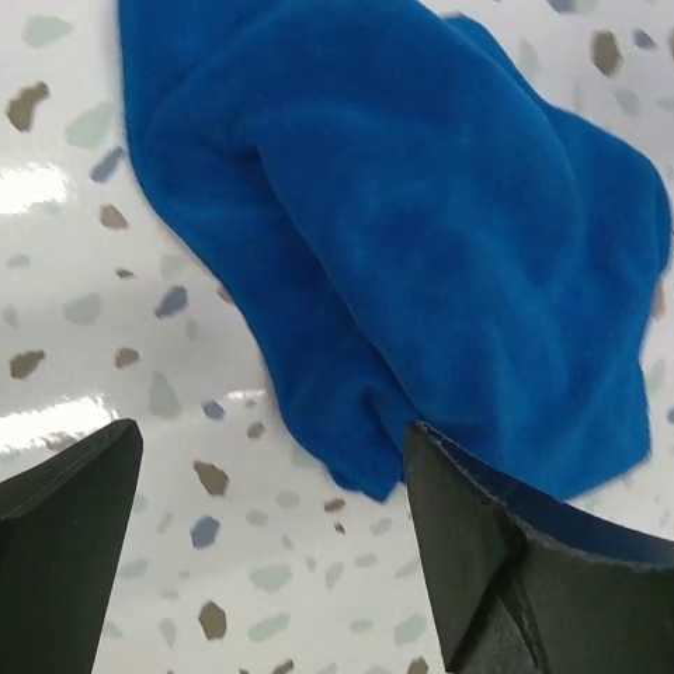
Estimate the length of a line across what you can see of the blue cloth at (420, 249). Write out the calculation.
Actual size ~ 21.0 cm
Edge pixels: (193, 249), (669, 249)
Size in the image = 669 - 193 = 476 px
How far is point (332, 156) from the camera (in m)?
0.195
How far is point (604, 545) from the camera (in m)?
0.069
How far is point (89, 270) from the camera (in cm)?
21.4
